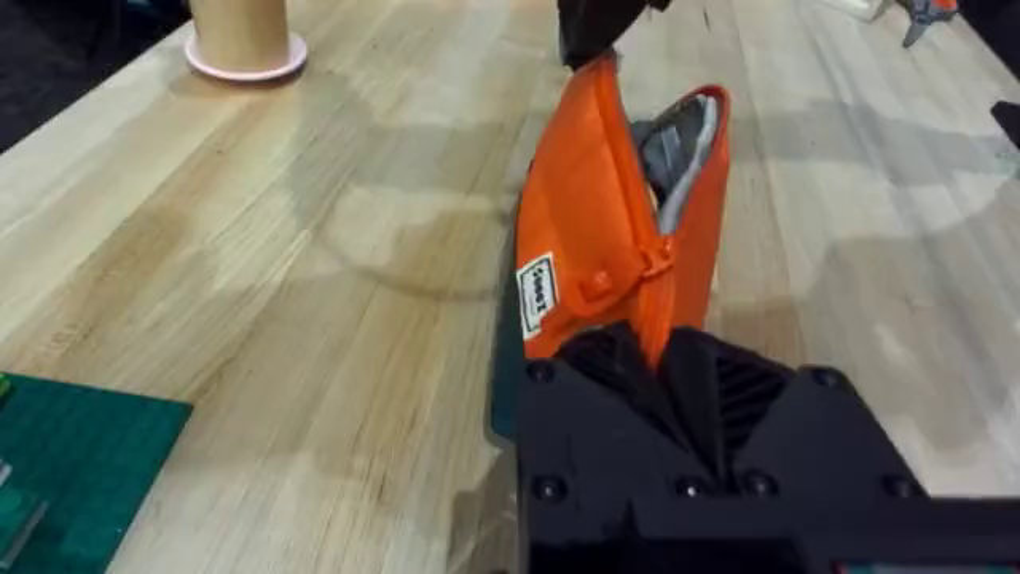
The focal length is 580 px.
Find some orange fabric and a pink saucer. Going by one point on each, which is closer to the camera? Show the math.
Orange fabric: pixel (631, 276), depth ~ 19.4 cm
Pink saucer: pixel (298, 48), depth ~ 41.7 cm
Compare the depths: 19.4 < 41.7
Answer: orange fabric
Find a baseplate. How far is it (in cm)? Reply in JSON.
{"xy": [86, 437], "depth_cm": 22.0}
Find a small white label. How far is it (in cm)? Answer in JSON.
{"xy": [536, 276], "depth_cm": 22.5}
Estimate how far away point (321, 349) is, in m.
0.265
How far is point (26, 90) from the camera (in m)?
1.647
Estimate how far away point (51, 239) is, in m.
0.283
